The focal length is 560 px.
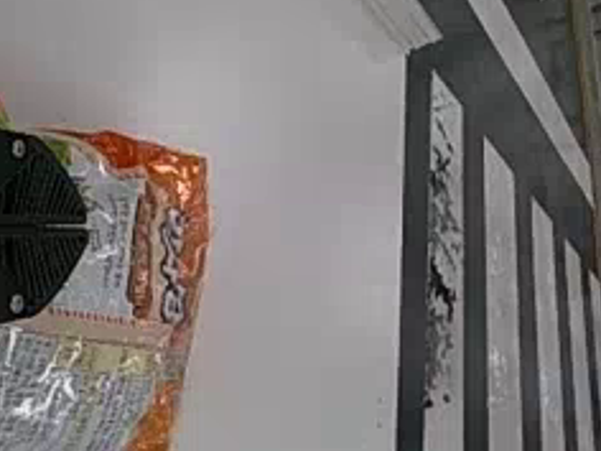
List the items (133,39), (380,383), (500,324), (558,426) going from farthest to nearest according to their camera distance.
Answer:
1. (558,426)
2. (500,324)
3. (380,383)
4. (133,39)

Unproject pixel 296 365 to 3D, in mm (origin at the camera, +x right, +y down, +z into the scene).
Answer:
(-4, 105, 417)

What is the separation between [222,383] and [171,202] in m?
0.139

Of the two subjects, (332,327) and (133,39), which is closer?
(133,39)

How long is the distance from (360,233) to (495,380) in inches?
108.48

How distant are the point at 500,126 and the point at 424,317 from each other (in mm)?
1840

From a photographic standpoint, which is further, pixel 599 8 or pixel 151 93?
pixel 599 8

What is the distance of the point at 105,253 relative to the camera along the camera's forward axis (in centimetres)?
22.0

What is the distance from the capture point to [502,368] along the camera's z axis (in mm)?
3078

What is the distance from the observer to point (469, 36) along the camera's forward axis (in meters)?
3.444

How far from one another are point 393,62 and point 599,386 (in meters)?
5.355

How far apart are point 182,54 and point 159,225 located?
0.507 feet

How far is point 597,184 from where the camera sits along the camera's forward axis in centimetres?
618.7

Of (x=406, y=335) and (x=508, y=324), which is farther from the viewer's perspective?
(x=508, y=324)

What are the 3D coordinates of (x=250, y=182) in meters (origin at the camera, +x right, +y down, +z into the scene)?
(-0.037, -0.032, 0.403)

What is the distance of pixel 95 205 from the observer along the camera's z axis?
219mm

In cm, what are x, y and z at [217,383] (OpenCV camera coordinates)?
(-5.3, 10.0, 34.9)

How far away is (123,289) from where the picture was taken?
0.745ft

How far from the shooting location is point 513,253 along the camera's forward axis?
354.1cm

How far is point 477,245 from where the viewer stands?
3.017 metres

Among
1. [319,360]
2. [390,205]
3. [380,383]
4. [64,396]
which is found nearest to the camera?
[64,396]

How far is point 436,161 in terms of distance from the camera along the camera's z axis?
2.712m

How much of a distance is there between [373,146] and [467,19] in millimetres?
3234
